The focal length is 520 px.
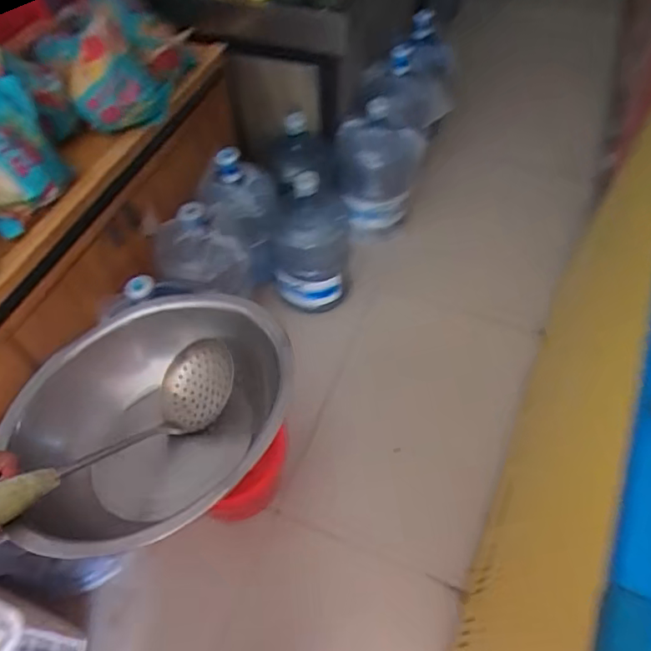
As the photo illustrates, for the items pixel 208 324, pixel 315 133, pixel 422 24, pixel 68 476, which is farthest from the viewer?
pixel 422 24

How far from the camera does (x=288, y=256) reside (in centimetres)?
152.5

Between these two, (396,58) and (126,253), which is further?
(396,58)

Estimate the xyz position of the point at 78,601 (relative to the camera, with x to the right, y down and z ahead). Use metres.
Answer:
(-0.589, 0.658, 1.218)

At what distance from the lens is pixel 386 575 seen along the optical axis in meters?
1.289

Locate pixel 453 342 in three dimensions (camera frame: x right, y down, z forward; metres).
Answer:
(0.394, 0.053, 1.630)

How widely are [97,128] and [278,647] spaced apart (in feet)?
4.266

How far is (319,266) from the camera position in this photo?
1.532 m

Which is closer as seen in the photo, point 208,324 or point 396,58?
point 208,324

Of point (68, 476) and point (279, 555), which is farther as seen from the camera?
point (279, 555)

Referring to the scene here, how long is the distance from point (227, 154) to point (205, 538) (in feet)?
3.448

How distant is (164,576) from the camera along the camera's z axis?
1287mm

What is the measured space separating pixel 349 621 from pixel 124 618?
53.6cm

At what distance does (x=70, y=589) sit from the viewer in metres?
1.175

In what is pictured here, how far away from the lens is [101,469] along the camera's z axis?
518mm

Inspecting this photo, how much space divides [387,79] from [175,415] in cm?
173.8

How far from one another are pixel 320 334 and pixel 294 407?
254 mm

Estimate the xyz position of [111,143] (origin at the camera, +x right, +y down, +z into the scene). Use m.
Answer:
(-0.510, -0.434, 1.225)

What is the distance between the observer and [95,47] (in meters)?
1.151

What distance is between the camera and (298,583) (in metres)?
1.302

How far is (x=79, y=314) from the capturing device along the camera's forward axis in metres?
1.199

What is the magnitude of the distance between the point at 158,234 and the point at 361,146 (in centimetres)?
81.6

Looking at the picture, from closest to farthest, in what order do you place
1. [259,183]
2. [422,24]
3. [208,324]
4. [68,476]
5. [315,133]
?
[68,476]
[208,324]
[259,183]
[315,133]
[422,24]
